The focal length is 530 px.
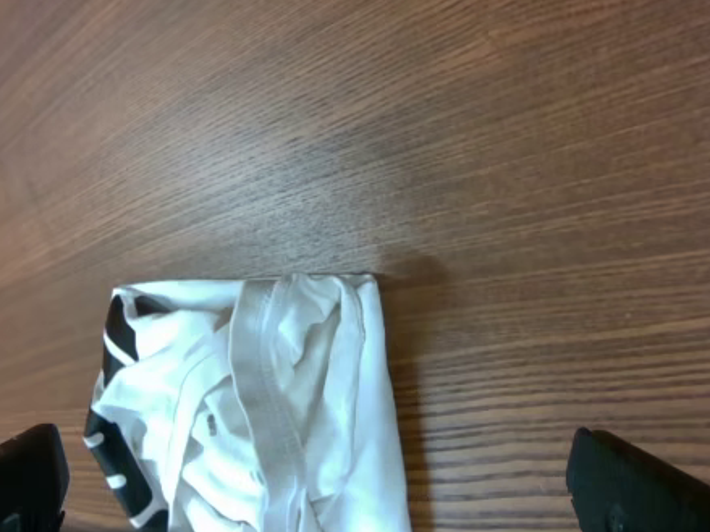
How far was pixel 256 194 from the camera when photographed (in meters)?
0.296

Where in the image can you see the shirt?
[293, 408]

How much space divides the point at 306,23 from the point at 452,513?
0.259 m

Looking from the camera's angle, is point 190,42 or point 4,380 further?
point 4,380

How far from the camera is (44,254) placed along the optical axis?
410 millimetres

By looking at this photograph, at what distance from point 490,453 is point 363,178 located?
0.478 feet

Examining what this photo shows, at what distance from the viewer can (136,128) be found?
1.102ft

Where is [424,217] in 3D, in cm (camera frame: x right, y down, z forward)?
(3.2, -2.3, 24.9)

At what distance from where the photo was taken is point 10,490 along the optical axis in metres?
0.076

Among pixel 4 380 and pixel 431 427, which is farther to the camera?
pixel 4 380

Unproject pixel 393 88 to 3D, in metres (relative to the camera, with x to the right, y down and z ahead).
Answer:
(0.018, -0.083, 0.246)

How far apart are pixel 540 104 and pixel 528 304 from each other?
0.084m

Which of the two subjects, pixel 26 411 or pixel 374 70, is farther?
pixel 26 411

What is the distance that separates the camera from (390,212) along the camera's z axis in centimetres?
25.7

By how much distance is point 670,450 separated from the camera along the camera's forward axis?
0.215 meters

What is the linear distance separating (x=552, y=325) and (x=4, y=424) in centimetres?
51.7

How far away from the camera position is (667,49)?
0.194 meters

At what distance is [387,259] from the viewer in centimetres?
26.2
